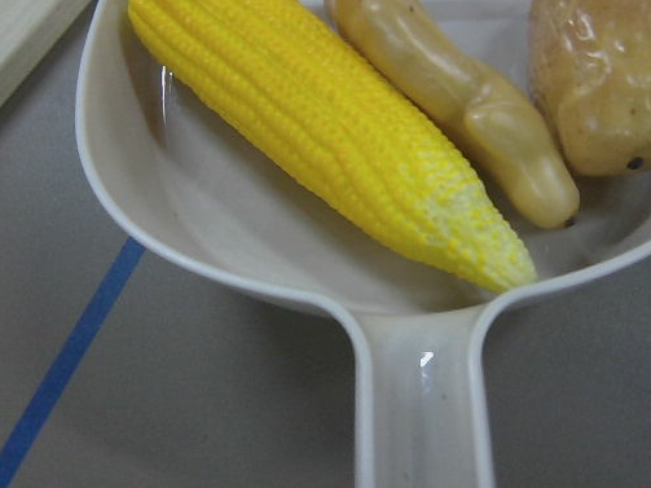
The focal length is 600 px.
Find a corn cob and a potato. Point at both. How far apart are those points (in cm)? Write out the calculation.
Corn cob: pixel (259, 57), depth: about 19.3 cm
Potato: pixel (615, 22), depth: about 18.1 cm
Difference in the image plane: about 10.9 cm
Depth difference = 19.3 - 18.1 = 1.2 cm
Total distance = sqrt(difference in the image plane^2 + depth difference^2) = sqrt(10.9^2 + 1.2^2) = 11.0 cm
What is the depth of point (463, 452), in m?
0.12
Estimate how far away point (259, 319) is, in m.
0.26
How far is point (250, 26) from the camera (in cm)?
19.6
